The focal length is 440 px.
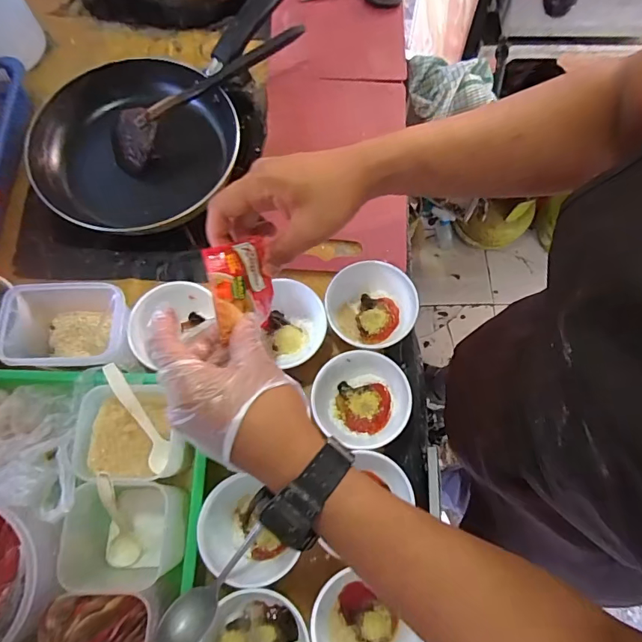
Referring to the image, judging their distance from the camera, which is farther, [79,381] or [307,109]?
[307,109]

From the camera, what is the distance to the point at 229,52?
21.58 inches

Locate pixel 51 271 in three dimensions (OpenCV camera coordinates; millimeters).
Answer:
(-305, -54, 522)

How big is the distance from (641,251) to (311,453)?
0.753 feet

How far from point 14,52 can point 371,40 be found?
482 millimetres

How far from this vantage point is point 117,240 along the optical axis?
52.7 cm

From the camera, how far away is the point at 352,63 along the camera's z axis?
2.016 ft

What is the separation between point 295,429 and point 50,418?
24.3cm

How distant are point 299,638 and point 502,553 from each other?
0.214 m

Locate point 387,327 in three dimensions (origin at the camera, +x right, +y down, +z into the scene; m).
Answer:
(0.073, 0.008, 0.473)

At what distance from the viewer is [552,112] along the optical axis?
37.4cm

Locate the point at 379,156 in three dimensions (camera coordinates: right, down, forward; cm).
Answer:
(4.9, -13.4, 37.3)

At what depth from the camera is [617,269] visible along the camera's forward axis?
0.248 metres

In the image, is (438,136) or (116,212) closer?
(438,136)

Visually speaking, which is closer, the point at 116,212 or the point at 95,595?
the point at 95,595

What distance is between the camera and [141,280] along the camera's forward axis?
1.692ft

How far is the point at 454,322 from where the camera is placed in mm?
1438

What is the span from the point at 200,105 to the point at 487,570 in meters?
0.568

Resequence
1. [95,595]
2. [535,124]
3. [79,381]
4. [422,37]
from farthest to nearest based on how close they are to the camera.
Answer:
[422,37]
[79,381]
[535,124]
[95,595]

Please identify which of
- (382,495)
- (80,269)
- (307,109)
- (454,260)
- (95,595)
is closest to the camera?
(382,495)

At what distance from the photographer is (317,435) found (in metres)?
0.304

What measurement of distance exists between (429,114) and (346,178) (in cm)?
64.7

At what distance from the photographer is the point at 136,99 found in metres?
0.582
